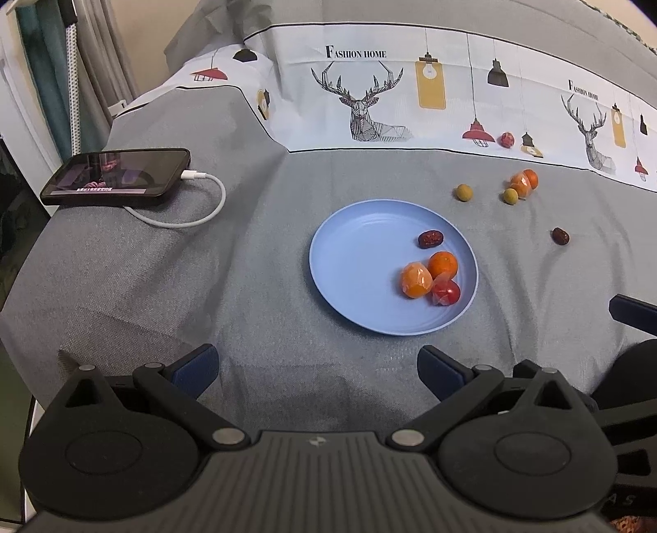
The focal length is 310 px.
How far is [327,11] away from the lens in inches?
18.04

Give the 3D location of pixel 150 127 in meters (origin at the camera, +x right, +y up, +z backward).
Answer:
(-0.205, 0.176, -0.296)

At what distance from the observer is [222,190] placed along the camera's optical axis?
24.1 centimetres

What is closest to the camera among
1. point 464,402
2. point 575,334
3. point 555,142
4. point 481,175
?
point 464,402

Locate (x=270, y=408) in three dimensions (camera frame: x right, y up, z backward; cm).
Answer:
(-4.7, -12.7, -26.4)

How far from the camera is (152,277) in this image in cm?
20.3

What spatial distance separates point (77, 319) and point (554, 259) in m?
0.538

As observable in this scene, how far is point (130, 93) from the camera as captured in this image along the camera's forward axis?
706mm

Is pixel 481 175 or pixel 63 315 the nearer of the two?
pixel 63 315

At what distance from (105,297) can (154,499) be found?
0.177 metres

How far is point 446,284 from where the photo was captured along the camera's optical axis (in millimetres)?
315

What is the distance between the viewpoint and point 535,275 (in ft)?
1.092

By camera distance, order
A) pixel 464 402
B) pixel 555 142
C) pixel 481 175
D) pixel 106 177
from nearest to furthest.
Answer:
pixel 464 402, pixel 106 177, pixel 481 175, pixel 555 142

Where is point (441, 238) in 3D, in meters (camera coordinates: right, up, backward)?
(0.155, 0.045, -0.368)

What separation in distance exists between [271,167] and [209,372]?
1.292 ft

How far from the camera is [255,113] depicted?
1.455 ft

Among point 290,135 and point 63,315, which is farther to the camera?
point 290,135

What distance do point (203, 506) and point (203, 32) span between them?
0.841 m

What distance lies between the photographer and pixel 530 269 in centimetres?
34.1

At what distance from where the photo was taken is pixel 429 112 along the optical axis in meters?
0.546

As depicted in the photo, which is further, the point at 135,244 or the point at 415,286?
the point at 415,286

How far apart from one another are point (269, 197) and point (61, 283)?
1.054 ft

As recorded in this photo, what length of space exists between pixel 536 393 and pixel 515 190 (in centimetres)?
47.1
